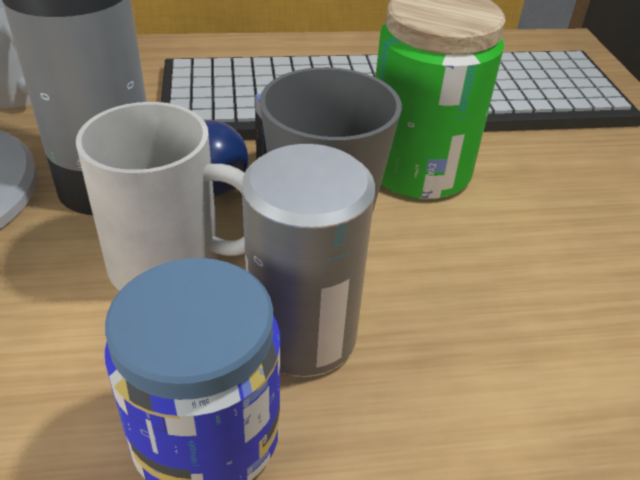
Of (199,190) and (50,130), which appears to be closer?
(199,190)

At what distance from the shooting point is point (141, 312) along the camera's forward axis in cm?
28.6

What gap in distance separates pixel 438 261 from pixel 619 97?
292mm

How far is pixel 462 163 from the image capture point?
0.491 metres

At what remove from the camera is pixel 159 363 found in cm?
26.6

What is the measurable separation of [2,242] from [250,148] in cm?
20.5

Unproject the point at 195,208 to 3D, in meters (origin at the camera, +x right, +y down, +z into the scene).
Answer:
(-0.074, -0.019, 0.390)

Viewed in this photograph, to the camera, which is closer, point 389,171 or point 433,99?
point 433,99

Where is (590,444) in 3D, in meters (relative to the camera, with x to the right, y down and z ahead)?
(0.147, 0.111, 0.357)

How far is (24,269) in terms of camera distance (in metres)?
0.437

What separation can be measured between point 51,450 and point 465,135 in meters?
0.333

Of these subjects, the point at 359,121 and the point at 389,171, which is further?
the point at 389,171

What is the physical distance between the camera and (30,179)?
1.598 feet

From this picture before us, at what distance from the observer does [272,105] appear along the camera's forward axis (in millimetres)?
412

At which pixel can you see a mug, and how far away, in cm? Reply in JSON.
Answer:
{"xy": [153, 198], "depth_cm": 36.7}

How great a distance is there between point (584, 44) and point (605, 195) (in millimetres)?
285

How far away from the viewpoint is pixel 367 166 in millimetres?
387

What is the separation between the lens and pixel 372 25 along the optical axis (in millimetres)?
949
